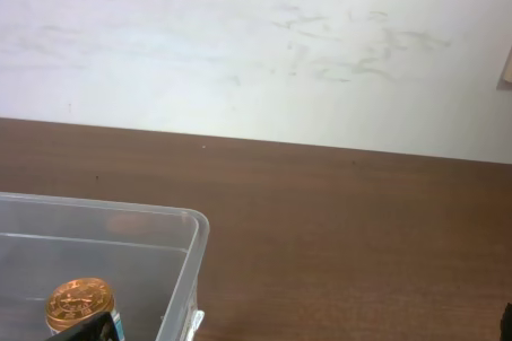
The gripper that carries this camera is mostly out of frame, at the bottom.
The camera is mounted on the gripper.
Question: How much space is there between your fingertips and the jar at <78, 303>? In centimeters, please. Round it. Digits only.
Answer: 20

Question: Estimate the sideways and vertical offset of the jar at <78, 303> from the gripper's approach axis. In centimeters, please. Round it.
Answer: left: 14, then down: 9

